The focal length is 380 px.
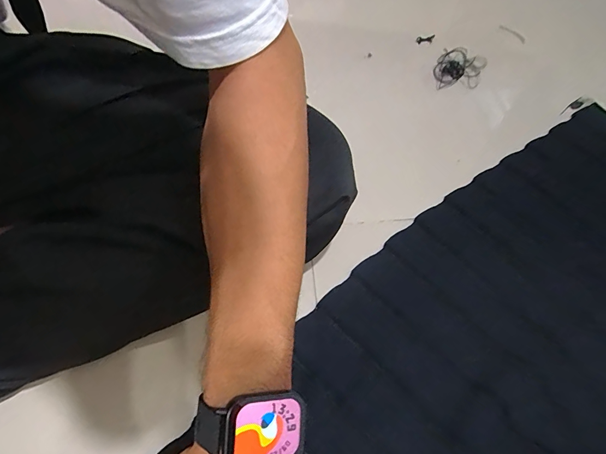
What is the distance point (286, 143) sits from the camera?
0.239 metres

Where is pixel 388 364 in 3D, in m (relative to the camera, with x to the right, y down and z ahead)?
(0.076, 0.123, 0.336)

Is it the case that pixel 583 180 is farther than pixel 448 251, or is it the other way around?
pixel 583 180

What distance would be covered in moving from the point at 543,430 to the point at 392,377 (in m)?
0.126

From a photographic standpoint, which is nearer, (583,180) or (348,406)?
(348,406)

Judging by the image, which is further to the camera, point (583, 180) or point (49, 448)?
point (583, 180)

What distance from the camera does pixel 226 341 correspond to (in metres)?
0.221

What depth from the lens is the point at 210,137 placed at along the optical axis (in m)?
0.253

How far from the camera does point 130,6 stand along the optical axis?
0.233 m

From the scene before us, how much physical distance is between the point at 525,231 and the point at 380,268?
175mm

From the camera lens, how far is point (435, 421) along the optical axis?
0.315 meters

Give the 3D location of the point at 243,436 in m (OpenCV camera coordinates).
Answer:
(-0.032, 0.114, 0.203)

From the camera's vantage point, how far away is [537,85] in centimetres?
57.7

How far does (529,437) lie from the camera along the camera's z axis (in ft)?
1.005

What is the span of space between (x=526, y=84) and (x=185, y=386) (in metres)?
0.632

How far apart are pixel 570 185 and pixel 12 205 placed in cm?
56.8

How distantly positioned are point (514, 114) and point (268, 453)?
715 mm

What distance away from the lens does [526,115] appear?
0.686 metres

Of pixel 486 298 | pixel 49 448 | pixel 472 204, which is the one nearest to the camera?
pixel 49 448

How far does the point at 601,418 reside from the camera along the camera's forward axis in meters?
0.320

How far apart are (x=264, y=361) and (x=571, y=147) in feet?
1.663

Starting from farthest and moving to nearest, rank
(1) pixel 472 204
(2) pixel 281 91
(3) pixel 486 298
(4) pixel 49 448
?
(1) pixel 472 204, (3) pixel 486 298, (4) pixel 49 448, (2) pixel 281 91

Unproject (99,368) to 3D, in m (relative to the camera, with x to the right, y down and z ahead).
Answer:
(-0.177, 0.123, 0.327)
